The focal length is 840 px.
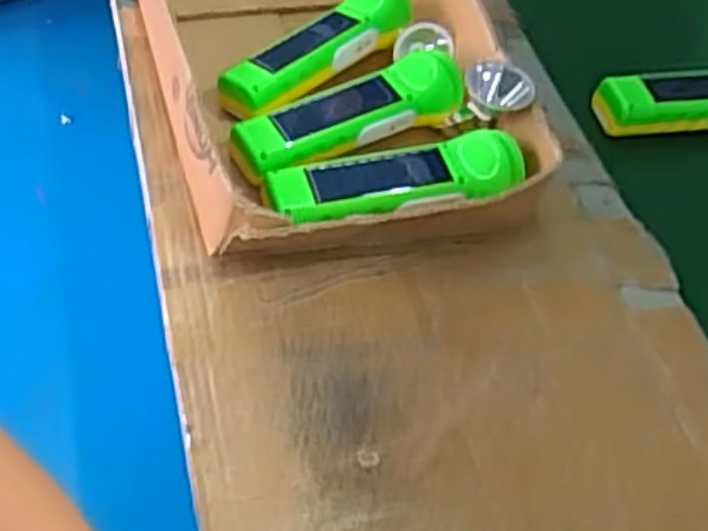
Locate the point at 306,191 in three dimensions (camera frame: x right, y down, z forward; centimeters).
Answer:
(-3.2, -4.7, 53.6)

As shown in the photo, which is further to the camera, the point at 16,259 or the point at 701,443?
the point at 16,259

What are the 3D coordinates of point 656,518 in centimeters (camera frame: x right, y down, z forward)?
(15.7, 13.7, 52.2)

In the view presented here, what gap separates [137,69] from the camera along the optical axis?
619 millimetres

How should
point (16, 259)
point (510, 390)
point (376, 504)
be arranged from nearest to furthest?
point (376, 504), point (510, 390), point (16, 259)

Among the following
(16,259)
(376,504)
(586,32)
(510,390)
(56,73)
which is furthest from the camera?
(56,73)

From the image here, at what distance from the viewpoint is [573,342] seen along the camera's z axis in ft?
1.88

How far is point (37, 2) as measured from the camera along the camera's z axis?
1.55 meters

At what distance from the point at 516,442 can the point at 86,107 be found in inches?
44.70

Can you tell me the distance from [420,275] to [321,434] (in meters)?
0.14

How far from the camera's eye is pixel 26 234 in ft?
4.39

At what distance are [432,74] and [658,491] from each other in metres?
0.29

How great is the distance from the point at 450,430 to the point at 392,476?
0.05 meters

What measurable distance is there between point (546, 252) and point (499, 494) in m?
0.17

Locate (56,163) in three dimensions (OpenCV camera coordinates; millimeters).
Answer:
(-511, -176, 1370)

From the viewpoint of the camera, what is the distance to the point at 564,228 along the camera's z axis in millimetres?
615

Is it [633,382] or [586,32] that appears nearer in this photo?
[633,382]

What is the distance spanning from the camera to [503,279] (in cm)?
58.5

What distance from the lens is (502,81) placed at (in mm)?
591

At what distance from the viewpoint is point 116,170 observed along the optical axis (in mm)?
1341

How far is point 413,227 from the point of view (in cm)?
58.4

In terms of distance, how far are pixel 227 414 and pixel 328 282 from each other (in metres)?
0.12

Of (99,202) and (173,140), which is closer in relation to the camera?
(173,140)
